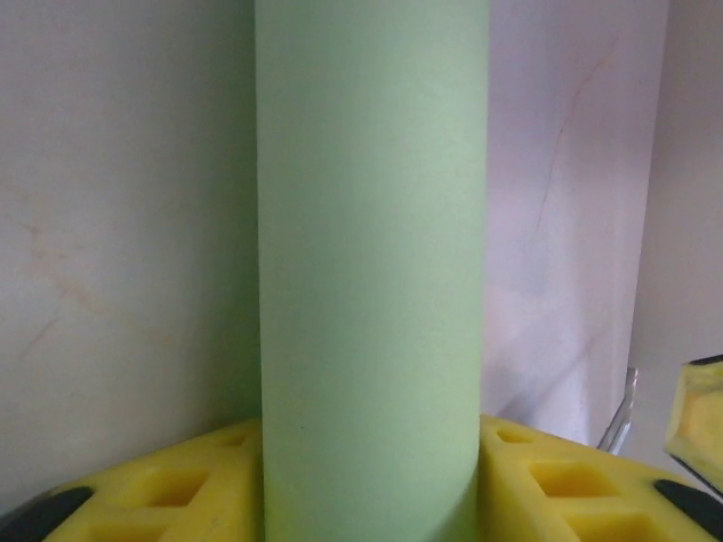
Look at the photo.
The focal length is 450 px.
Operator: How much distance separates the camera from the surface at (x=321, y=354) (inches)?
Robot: about 2.6 inches
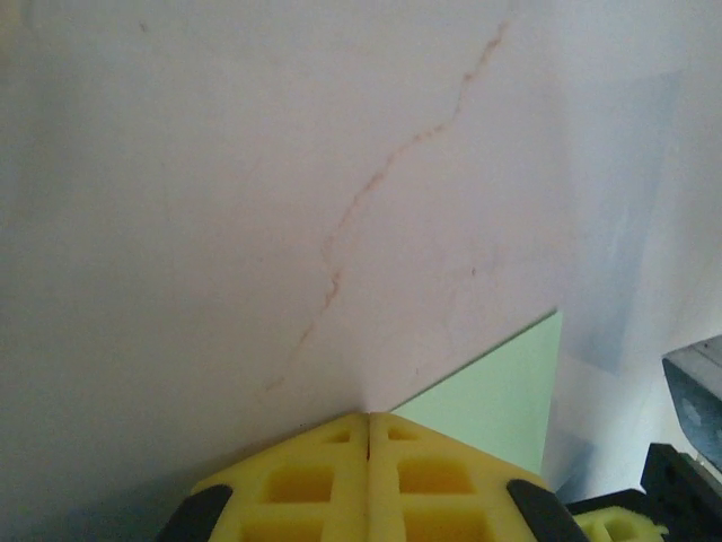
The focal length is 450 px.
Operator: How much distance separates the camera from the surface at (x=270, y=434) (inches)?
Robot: about 3.1 inches
